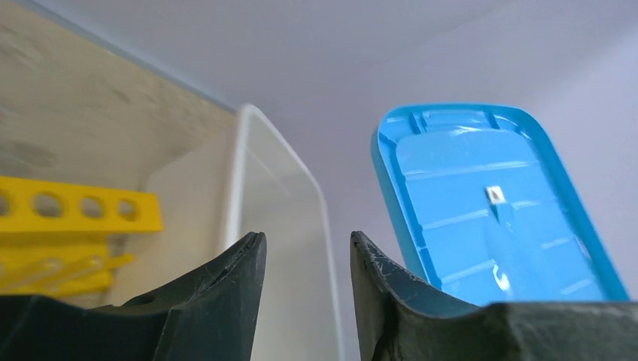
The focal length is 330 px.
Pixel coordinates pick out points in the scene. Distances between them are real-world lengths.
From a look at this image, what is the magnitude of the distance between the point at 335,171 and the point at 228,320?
0.731 meters

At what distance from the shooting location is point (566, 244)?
0.313m

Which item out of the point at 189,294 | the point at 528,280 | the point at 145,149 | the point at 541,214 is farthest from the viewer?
the point at 145,149

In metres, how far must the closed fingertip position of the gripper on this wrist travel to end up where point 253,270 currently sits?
0.035

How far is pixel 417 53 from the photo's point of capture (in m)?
0.777

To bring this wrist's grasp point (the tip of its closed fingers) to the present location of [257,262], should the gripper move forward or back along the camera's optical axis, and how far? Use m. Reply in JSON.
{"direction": "back", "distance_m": 0.022}

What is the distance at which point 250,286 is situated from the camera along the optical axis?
0.371 ft

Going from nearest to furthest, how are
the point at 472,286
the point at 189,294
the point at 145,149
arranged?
the point at 189,294
the point at 472,286
the point at 145,149

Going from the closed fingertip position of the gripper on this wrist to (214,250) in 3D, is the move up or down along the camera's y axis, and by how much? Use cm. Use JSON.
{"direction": "down", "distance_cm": 3.4}

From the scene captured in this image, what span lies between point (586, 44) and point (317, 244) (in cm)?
69.6

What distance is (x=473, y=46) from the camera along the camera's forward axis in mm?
739

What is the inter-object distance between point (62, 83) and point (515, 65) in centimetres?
81.5

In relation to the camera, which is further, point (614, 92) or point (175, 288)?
point (614, 92)

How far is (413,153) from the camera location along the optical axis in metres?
0.279

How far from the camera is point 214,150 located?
38.6 centimetres

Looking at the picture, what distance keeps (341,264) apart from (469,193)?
542 millimetres

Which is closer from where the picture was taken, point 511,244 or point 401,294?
point 401,294

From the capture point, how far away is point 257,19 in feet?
1.763

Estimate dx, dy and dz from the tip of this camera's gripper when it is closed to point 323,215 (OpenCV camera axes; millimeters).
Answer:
(7, 27, 379)

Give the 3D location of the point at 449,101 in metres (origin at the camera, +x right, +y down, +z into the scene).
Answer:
(0.291, -0.191, 0.745)

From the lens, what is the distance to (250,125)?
0.421 metres

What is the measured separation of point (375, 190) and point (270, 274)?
36.3 centimetres

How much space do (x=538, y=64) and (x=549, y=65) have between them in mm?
21

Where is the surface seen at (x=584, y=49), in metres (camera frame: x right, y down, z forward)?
(0.545, -0.280, 0.667)

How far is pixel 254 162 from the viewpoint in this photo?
48.7 cm

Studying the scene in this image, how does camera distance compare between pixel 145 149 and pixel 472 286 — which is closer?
pixel 472 286

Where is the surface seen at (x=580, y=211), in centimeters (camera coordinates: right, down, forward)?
(26.4, 2.9, 32.9)
